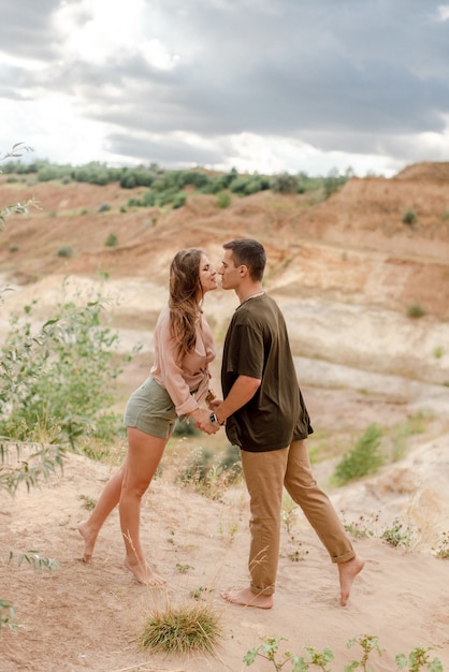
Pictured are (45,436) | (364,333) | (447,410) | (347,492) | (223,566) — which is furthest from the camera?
(364,333)

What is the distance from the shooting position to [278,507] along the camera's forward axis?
393 centimetres

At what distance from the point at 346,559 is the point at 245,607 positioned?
65cm

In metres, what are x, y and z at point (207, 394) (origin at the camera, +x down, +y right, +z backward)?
(0.31, -0.09, -3.98)

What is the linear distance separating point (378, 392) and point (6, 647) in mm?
19531

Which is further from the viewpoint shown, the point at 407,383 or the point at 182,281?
the point at 407,383

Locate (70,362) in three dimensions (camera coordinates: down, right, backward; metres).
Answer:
(0.31, -1.79, -8.73)

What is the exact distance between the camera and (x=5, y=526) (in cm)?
465

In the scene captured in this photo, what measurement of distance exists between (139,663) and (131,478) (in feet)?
3.01

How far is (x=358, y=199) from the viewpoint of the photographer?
3284 centimetres

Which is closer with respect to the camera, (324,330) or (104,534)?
(104,534)

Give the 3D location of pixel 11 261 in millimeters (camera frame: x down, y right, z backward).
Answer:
(-4227, -12071, -42438)

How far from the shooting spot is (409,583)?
16.2 ft

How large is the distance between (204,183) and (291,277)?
70.2ft

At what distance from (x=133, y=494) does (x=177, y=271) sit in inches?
46.9

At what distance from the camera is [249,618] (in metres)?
3.89

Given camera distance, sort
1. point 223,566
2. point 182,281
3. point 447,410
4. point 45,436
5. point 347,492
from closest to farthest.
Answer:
point 182,281, point 223,566, point 45,436, point 347,492, point 447,410

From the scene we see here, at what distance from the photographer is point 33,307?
101 feet

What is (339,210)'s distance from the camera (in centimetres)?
3234

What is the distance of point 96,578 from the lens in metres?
4.10

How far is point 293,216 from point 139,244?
22.8 feet

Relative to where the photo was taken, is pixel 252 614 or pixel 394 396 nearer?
pixel 252 614

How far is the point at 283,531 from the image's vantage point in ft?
18.4
